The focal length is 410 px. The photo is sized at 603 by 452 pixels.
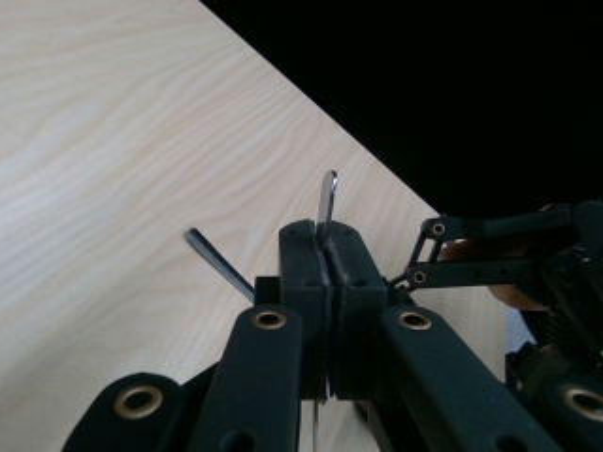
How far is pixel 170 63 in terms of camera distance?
330mm

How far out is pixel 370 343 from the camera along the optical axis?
3.16 inches

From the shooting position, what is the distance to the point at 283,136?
0.362 meters

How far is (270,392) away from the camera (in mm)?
54

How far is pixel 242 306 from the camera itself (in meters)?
0.233

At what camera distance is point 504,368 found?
0.345m

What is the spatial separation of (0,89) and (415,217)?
0.349 meters

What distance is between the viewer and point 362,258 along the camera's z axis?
0.294 ft

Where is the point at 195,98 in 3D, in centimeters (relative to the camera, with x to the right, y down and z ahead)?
(-8.5, -10.1, 32.0)

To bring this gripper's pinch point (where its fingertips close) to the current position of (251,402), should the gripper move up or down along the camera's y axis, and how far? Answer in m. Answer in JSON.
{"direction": "down", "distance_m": 0.016}

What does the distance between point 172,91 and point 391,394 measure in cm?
29.7

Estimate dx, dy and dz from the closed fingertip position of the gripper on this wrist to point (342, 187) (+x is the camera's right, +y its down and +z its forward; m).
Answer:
(0.032, -0.041, 0.256)

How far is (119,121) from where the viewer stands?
26.1 centimetres

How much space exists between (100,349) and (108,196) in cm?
8.8

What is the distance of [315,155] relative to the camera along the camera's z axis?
37.3 cm

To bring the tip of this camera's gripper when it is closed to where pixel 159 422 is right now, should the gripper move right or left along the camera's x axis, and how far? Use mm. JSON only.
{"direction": "left", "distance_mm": 22}

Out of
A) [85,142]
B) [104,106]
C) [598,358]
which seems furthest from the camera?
[104,106]

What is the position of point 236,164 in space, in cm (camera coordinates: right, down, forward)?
(-4.9, -4.6, 30.2)

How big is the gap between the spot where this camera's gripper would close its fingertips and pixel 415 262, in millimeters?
81

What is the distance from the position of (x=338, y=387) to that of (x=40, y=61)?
27.9 centimetres

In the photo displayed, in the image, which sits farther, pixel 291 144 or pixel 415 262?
pixel 291 144

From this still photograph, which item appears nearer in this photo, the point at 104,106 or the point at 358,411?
the point at 358,411

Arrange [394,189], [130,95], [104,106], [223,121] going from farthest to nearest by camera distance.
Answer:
[394,189] → [223,121] → [130,95] → [104,106]

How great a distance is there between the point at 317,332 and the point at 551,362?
141 mm

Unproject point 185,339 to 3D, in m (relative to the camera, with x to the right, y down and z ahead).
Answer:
(-0.058, 0.058, 0.202)

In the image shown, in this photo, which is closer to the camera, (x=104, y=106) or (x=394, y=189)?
(x=104, y=106)

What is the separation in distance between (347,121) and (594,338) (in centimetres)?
39.4
